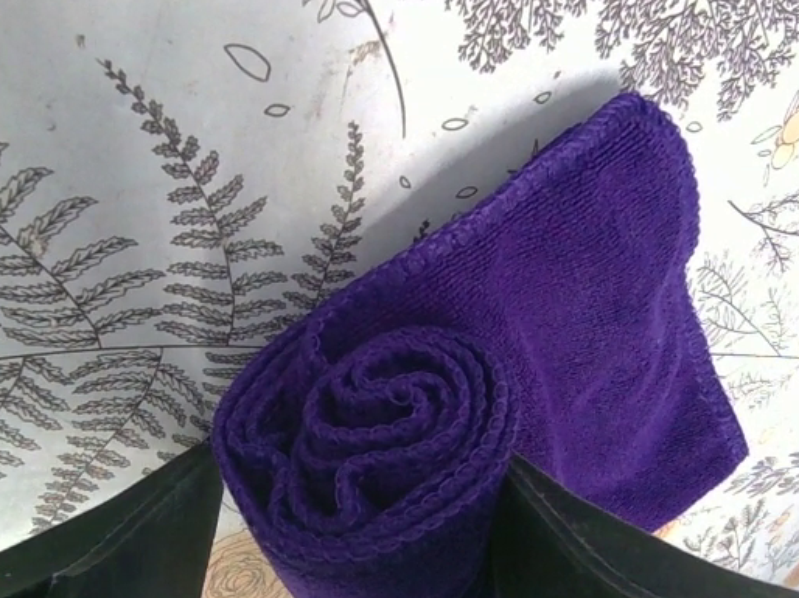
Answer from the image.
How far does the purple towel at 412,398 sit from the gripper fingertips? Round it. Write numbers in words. three centimetres
